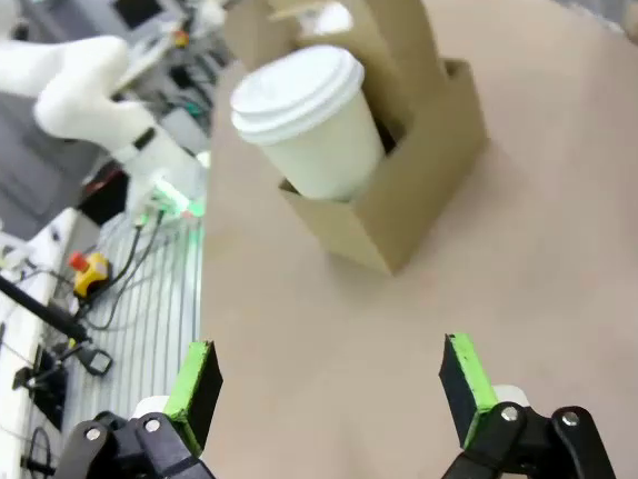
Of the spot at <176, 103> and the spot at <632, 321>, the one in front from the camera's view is the spot at <632, 321>.
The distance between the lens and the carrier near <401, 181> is 30.7cm.
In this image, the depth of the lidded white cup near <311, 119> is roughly 25.0cm.
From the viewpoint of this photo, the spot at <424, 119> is 29.9cm away.
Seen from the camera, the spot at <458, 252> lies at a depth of 31.6cm.
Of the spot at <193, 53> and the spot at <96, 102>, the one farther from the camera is the spot at <193, 53>.
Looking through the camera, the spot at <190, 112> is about 230.0cm away.
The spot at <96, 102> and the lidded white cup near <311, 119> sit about 58.3cm from each other.
